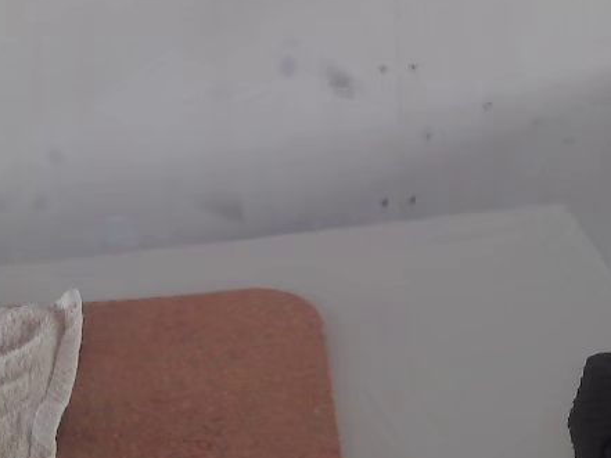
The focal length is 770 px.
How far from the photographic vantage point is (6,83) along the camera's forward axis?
738 mm

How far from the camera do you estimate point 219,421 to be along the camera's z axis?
0.372 meters

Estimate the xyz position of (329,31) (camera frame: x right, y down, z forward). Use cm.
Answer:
(2.5, -20.3, 76.3)

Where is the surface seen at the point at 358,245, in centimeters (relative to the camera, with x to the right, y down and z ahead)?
(3.5, 1.1, 51.1)

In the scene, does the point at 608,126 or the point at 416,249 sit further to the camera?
the point at 608,126

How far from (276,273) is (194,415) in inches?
5.43

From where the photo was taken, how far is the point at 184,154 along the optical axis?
0.814 m

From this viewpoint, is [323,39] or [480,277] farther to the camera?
[323,39]

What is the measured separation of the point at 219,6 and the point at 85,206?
0.893ft

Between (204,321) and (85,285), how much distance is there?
102 mm

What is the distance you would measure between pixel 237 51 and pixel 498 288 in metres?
0.416

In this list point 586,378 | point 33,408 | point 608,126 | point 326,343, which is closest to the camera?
point 586,378

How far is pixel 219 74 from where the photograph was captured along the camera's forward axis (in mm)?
772

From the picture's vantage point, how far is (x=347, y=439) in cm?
36.5

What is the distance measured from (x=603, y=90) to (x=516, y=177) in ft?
0.516

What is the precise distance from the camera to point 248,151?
2.696 feet

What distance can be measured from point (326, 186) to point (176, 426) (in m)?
0.515

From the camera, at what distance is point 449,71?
80.6cm

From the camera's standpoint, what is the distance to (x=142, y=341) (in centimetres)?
42.6

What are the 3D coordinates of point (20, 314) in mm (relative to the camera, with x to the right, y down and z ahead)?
(-167, 51, 420)

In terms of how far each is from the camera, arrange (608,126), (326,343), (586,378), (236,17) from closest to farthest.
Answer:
(586,378), (326,343), (236,17), (608,126)

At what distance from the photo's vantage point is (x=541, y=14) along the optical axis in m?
0.787

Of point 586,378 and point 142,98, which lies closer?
point 586,378
